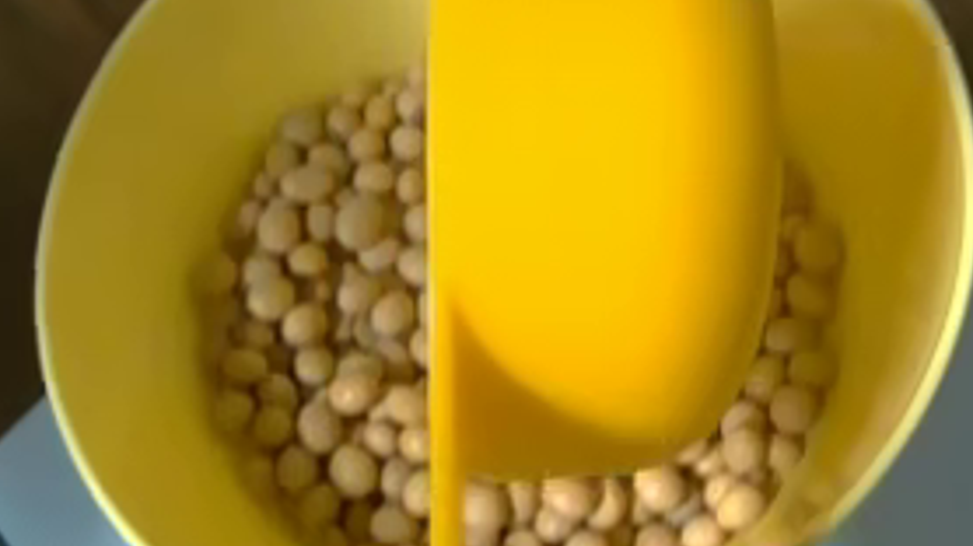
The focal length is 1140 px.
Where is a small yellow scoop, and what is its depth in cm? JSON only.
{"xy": [603, 89], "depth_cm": 8.8}
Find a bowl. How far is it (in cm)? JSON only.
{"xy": [285, 12], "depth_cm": 17.7}
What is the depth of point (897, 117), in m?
0.140
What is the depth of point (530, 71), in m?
0.088
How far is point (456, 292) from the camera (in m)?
0.090
